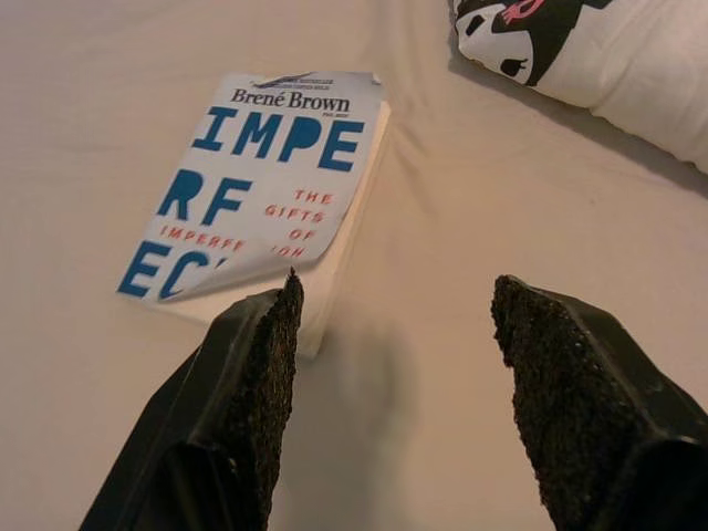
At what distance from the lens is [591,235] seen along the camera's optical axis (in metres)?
0.223

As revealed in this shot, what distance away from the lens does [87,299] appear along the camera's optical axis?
9.06 inches

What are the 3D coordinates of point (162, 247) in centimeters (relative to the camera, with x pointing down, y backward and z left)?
(-0.6, -22.9, 10.0)

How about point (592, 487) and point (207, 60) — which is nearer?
point (592, 487)

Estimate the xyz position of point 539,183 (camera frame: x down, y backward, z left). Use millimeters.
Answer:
(-39, -234, -96)

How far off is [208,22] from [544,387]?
29.8 cm

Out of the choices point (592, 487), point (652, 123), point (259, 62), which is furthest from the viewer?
point (259, 62)

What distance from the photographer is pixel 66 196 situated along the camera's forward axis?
25.0 centimetres

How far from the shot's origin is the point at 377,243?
0.751 ft

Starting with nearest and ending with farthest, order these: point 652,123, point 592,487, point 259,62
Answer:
point 592,487, point 652,123, point 259,62

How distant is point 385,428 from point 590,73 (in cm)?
19.6

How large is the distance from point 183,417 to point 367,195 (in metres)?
0.186

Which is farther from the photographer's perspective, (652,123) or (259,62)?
(259,62)

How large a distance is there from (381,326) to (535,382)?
132 mm

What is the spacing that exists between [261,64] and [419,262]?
0.511ft

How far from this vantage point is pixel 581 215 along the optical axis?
0.226m

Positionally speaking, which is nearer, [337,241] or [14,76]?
[337,241]

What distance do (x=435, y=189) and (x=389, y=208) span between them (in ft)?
0.086

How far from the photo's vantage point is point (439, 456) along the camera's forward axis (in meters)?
0.195

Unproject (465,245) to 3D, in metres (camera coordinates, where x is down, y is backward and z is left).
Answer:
(-0.007, -0.226, -0.055)

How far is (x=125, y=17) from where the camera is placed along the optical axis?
29.3cm

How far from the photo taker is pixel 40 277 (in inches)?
9.28

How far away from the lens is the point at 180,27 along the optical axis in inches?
11.24
